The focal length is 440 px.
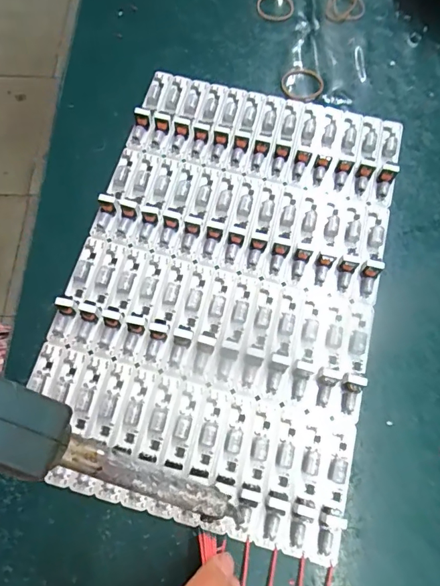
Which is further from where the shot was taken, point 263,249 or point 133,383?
point 263,249

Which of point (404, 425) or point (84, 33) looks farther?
point (84, 33)

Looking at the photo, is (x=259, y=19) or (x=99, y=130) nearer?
(x=99, y=130)

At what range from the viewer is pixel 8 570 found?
22.8cm

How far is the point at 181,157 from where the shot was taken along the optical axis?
31.7 centimetres

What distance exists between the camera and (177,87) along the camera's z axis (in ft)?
1.104

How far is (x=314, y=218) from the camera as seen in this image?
298mm

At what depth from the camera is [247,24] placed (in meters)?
0.359

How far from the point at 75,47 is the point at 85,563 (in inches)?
14.22

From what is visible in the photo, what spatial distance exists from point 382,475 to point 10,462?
0.198m

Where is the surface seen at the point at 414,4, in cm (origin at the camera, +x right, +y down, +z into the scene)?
(16.3, -24.3, 37.2)

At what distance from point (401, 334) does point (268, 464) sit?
0.377ft

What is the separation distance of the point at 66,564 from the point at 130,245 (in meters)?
0.187

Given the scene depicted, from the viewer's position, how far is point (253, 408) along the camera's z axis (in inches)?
10.19

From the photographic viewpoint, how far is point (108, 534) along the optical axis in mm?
235

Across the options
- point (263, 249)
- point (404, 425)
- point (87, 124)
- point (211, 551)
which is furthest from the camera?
point (87, 124)

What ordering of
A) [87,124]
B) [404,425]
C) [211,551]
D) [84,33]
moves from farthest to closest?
[84,33]
[87,124]
[404,425]
[211,551]

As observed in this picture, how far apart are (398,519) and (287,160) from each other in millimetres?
236

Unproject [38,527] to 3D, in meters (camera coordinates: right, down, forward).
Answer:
(-0.098, 0.127, 0.235)

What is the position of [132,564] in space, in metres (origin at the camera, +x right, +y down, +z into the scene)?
(-0.046, 0.144, 0.231)

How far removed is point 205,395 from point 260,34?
0.949 feet

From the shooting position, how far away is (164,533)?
0.774 feet

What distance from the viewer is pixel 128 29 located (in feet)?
1.188
